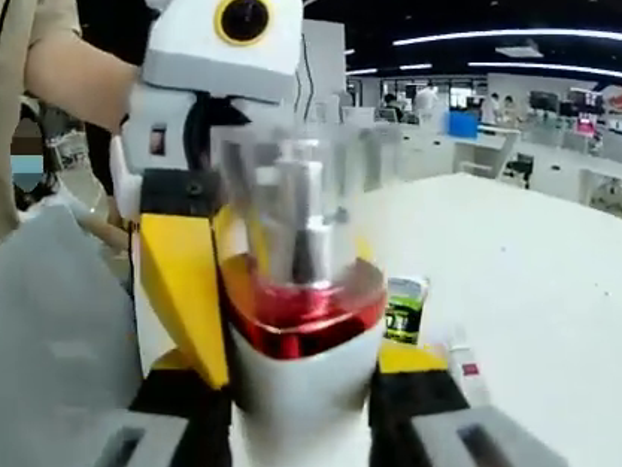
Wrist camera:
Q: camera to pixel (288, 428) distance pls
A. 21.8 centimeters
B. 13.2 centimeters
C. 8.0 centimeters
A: C.
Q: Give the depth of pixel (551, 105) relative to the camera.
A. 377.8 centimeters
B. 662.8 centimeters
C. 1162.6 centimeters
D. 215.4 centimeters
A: A.
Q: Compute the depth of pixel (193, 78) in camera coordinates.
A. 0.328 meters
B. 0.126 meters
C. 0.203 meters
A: B.
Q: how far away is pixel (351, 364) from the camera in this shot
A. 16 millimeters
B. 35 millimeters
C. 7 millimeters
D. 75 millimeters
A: D.
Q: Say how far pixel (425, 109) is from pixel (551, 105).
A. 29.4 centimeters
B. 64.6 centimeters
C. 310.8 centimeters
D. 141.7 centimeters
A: C.
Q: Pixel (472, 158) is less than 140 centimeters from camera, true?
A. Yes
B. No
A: B.
